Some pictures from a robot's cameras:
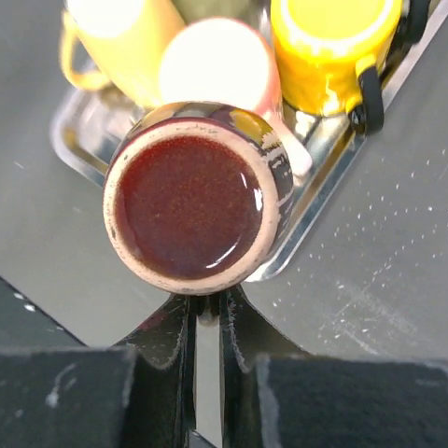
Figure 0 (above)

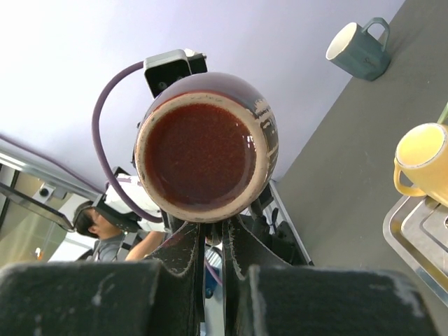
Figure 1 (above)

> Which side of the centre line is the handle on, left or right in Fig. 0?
right
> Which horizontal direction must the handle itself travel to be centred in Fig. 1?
left
